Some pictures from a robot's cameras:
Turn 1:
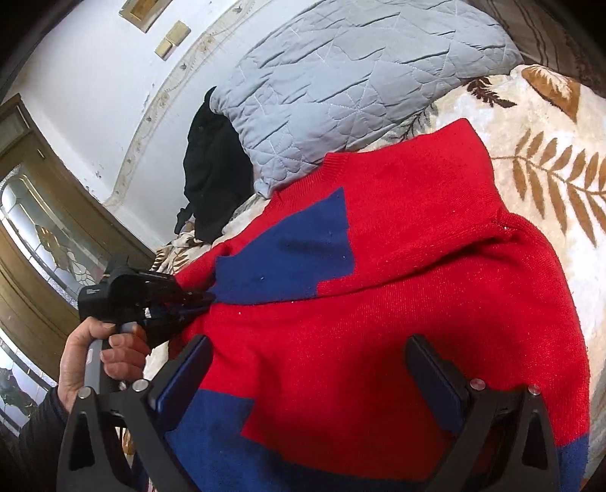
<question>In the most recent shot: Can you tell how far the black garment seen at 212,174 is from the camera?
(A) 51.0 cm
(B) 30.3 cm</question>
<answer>A</answer>
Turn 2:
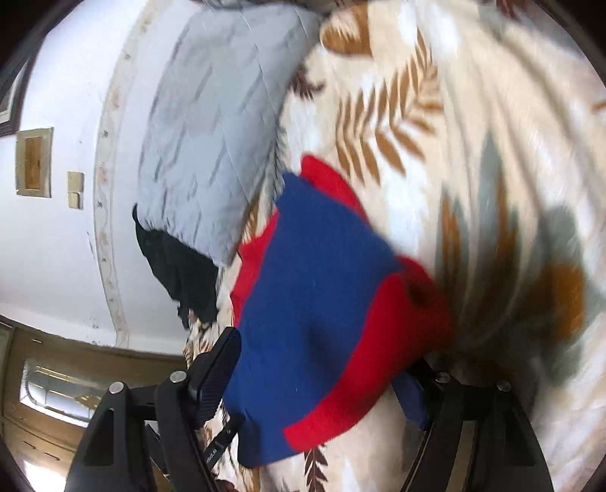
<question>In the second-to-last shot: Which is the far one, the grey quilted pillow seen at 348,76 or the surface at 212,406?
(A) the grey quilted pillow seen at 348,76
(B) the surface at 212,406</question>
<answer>A</answer>
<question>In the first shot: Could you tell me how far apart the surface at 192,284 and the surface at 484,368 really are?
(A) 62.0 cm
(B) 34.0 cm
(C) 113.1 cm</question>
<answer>B</answer>
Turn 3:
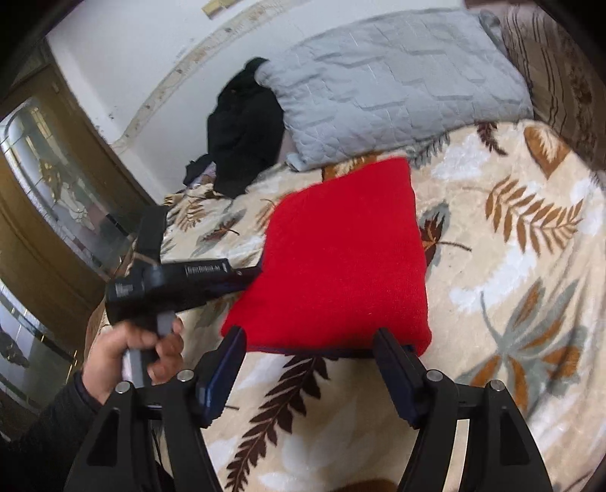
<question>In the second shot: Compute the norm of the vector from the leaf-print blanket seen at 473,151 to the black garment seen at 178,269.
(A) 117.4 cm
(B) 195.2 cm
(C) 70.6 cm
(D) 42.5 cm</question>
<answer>C</answer>
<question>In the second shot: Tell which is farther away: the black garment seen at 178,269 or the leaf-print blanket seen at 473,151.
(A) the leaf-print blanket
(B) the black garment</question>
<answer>B</answer>
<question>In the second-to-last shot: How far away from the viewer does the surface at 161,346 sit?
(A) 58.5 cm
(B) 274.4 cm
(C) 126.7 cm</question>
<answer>C</answer>
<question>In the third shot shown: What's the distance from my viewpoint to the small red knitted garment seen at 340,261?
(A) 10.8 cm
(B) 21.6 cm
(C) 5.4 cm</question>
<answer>B</answer>
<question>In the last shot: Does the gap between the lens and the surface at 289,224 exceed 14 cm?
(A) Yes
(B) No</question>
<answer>A</answer>
